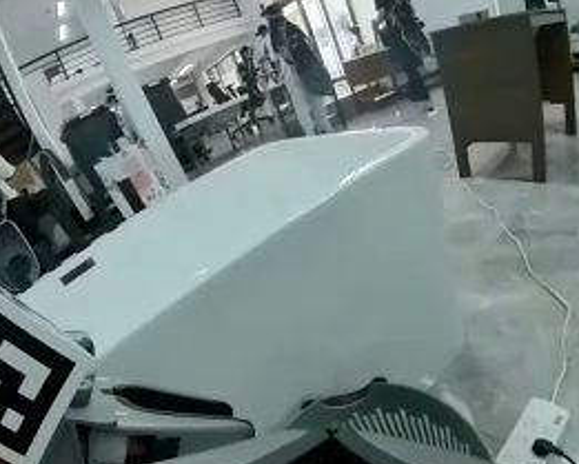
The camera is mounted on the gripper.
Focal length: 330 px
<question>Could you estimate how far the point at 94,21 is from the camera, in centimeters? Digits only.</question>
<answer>270.1</answer>
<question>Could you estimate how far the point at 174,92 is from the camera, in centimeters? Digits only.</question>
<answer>345.5</answer>
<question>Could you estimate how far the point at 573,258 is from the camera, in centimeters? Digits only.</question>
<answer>83.0</answer>
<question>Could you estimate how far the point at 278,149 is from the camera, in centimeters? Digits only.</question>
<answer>105.0</answer>
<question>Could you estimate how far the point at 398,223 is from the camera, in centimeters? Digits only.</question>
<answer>55.9</answer>
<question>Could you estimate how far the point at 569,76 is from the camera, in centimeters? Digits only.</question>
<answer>142.0</answer>
